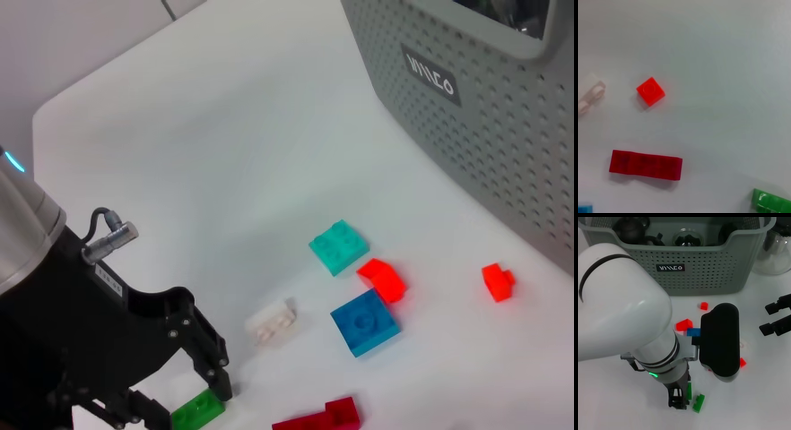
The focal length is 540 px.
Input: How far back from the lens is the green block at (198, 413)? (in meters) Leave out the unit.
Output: 0.338
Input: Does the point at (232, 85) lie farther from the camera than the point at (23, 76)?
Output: nope
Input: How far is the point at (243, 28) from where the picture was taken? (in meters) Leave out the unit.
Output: 0.654
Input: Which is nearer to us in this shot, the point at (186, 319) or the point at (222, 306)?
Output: point at (186, 319)
